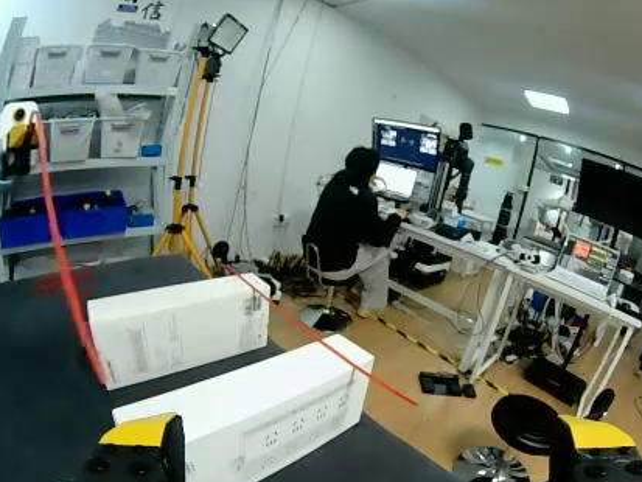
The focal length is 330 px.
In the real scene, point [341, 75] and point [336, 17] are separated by 0.65 m, point to point.
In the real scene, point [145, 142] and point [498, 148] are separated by 5.45 m, point to point.
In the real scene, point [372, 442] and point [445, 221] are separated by 1.75 m, point to point.
